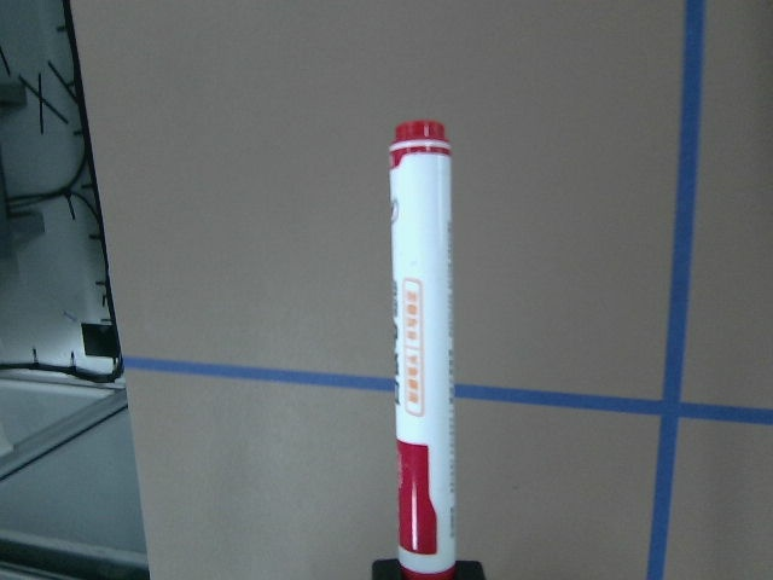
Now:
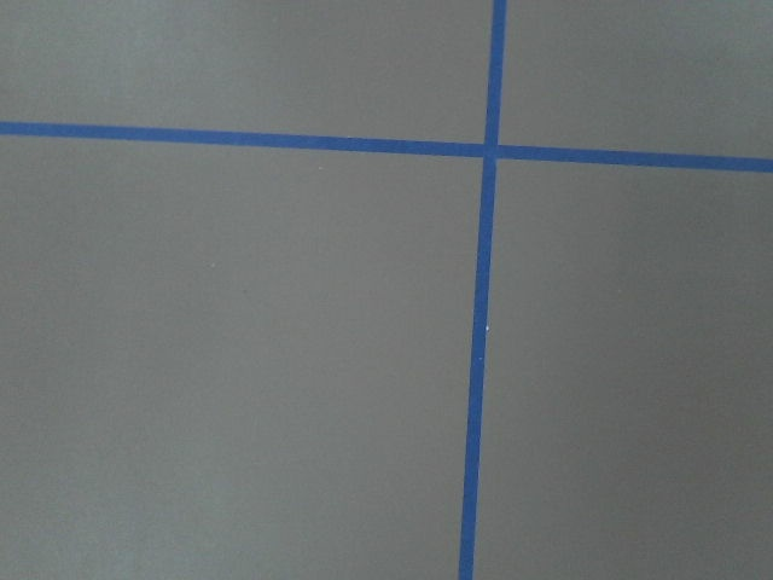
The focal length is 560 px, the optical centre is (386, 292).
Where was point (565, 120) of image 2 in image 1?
out of view
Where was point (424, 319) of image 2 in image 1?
out of view
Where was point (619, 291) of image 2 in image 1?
out of view
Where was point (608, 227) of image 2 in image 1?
out of view
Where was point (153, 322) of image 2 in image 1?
out of view
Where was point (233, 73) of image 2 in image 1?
out of view
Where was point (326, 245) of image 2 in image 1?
out of view
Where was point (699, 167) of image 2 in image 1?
out of view
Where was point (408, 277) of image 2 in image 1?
out of view
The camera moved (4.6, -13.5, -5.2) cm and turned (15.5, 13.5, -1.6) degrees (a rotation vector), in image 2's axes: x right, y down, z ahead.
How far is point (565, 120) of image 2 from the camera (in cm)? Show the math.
Match in image 1: out of view, so can't triangulate
Depth ≈ 41.0 cm
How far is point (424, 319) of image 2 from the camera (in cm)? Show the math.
Match in image 1: out of view, so can't triangulate
Depth ≈ 40.8 cm
